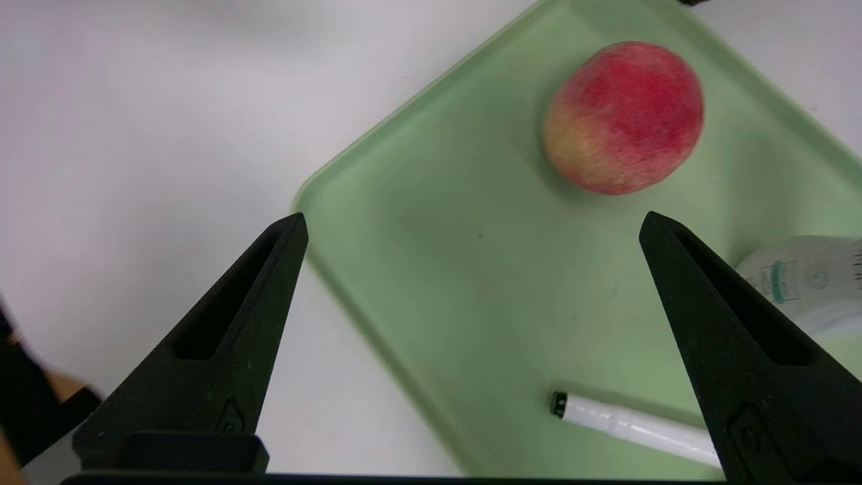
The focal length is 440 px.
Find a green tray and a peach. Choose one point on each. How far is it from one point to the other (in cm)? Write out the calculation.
Green tray: pixel (477, 260), depth: about 24.9 cm
Peach: pixel (623, 120), depth: about 18.9 cm
Gap in the image plane: about 8.6 cm
Depth gap = 24.9 - 18.9 = 6.0 cm
Distance = sqrt(gap in the image plane^2 + depth gap^2) = sqrt(8.6^2 + 6.0^2) = 10.5 cm
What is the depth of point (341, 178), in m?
0.266
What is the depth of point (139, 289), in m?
0.264
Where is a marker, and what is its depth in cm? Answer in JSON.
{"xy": [642, 428], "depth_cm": 21.2}
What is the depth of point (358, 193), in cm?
26.3
